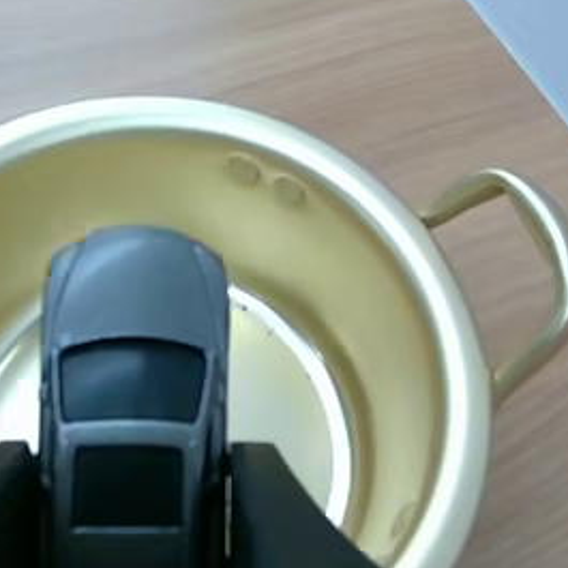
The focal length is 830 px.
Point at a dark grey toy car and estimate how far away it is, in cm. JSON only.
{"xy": [133, 350], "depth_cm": 10.8}
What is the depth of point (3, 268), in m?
0.229
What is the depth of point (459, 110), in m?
0.334
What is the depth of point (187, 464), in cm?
10.3
